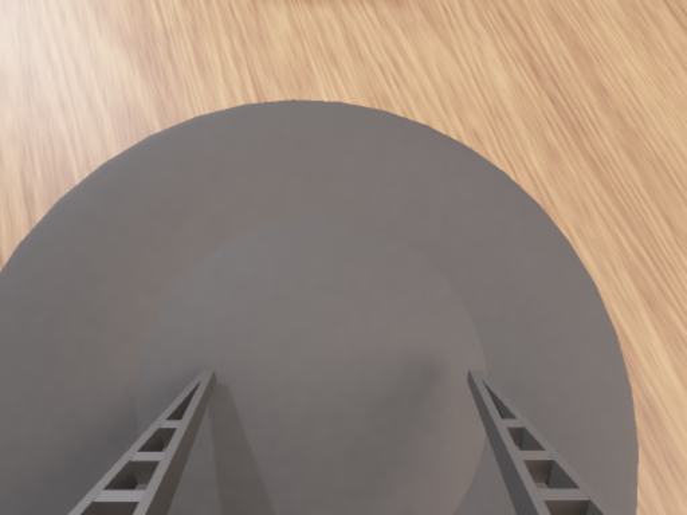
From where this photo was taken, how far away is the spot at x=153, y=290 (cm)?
14.4 cm
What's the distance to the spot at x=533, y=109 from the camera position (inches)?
8.0 in
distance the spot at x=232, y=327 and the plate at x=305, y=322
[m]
0.028 m
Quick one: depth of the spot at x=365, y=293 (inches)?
6.2 in
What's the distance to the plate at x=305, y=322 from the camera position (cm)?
15.0 cm
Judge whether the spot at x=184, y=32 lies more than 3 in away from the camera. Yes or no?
yes
